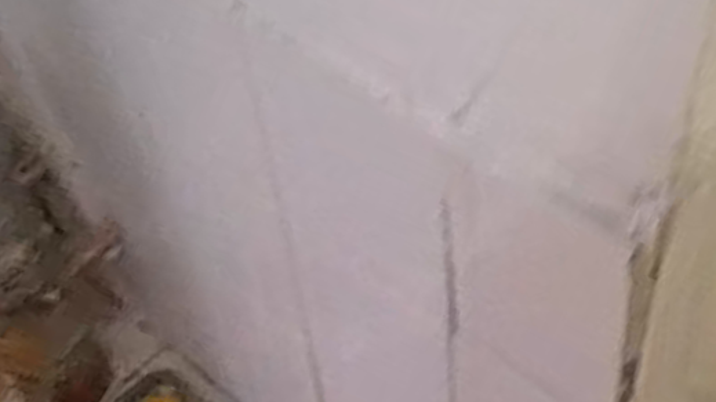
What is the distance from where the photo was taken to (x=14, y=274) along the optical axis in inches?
37.17

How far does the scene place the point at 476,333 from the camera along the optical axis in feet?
2.876

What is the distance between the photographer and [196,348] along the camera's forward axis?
1.123 metres

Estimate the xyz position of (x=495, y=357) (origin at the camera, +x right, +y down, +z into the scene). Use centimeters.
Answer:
(12.0, 13.6, 91.1)

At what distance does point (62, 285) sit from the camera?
3.216 ft

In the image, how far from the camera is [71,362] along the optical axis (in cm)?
103.1

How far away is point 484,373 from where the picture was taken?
915mm

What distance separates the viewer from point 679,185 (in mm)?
430

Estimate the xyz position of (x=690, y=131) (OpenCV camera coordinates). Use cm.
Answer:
(12.8, -2.6, 40.4)

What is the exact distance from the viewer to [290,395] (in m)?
0.955

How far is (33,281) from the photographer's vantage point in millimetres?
956
